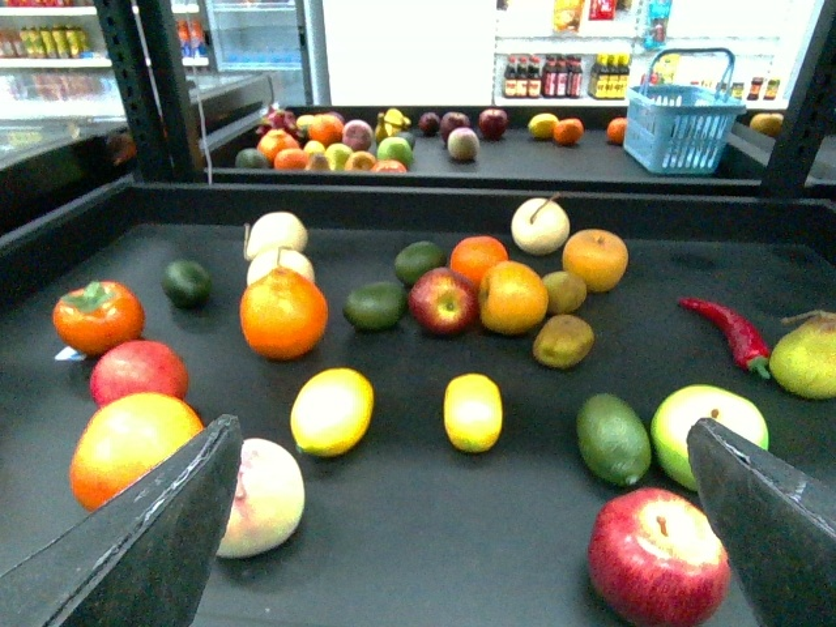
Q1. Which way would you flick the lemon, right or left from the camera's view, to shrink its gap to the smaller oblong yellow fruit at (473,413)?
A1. right

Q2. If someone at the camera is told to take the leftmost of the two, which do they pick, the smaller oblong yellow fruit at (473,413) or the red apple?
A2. the smaller oblong yellow fruit

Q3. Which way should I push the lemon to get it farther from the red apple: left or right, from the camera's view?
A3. left

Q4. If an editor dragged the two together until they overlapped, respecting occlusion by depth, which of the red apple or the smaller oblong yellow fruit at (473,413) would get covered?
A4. the smaller oblong yellow fruit

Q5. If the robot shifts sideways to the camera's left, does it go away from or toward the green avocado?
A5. away from

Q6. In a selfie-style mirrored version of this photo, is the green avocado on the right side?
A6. no

